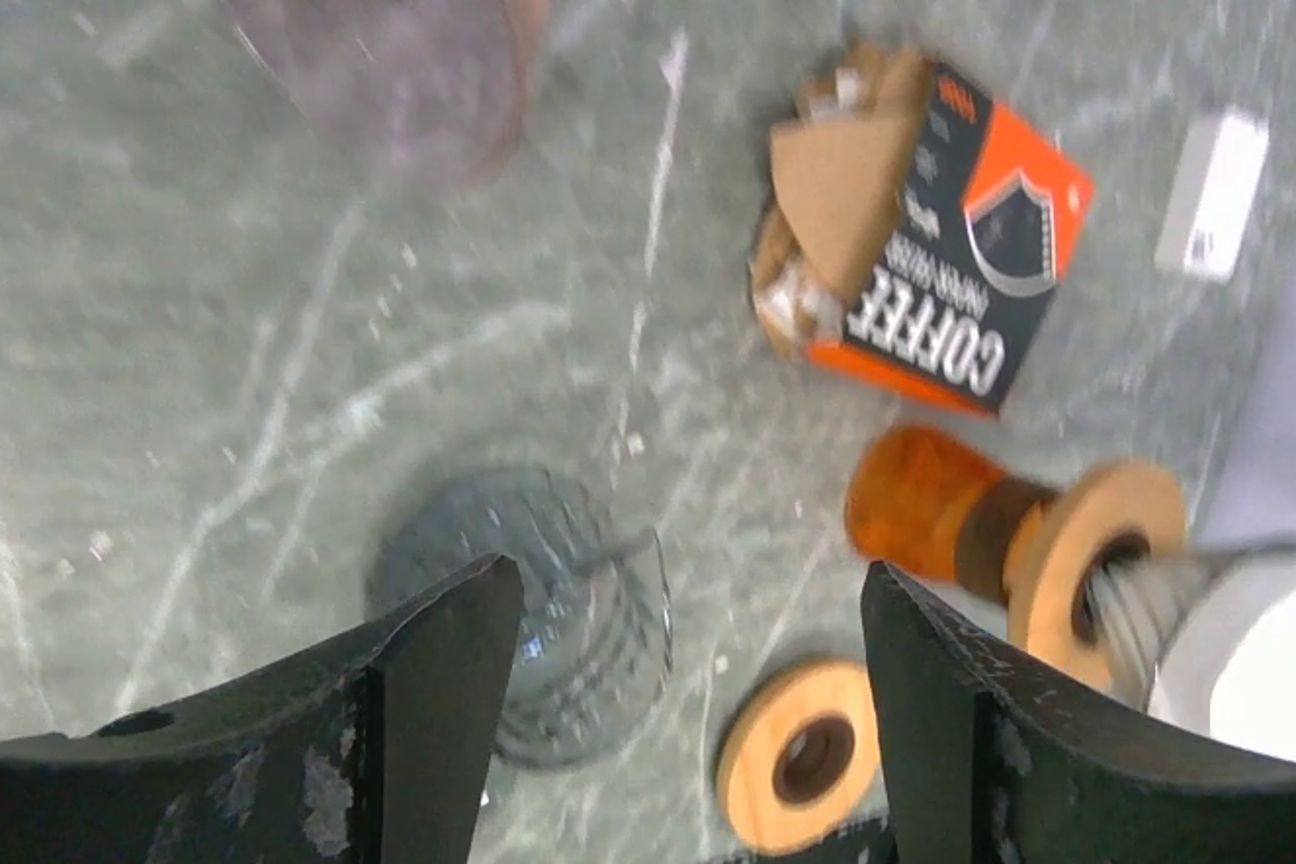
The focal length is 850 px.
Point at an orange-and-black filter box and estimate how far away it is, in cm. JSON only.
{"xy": [929, 200], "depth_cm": 37.3}
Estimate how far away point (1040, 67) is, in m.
0.470
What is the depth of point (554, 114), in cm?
32.9
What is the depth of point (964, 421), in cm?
51.8
